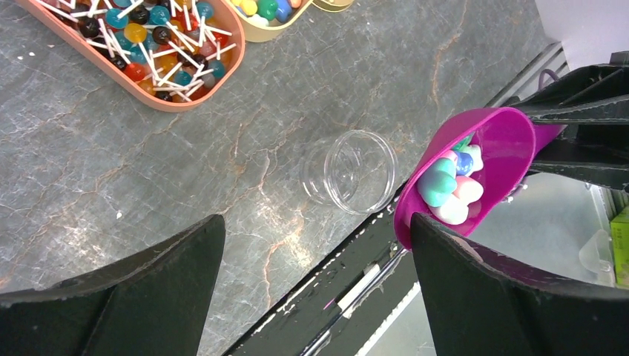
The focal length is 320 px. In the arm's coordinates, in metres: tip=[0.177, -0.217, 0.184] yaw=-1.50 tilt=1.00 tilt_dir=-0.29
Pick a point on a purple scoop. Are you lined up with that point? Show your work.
Purple scoop: at (512, 140)
Where the gripper would land, going straight down: (226, 203)
Error right in the picture ≈ 0.126 m
Error up in the picture ≈ 0.042 m
Picture right, in the arm's axes = (cos(yaw), sin(yaw)) = (cos(-1.50), sin(-1.50)) = (0.071, -0.997)
Picture up, in the arm's axes = (-sin(yaw), cos(yaw)) = (0.997, 0.071)
Move = error right × picture right + error up × picture up = 0.126 × (0.071, -0.997) + 0.042 × (0.997, 0.071) = (0.051, -0.123) m
New position = tip + move = (0.177, -0.217) + (0.051, -0.123) = (0.228, -0.340) m
Length of the move = √(0.051² + (-0.123)²) = 0.133 m
Lined up (within 0.02 m)? 0.133 ≥ 0.02, so no
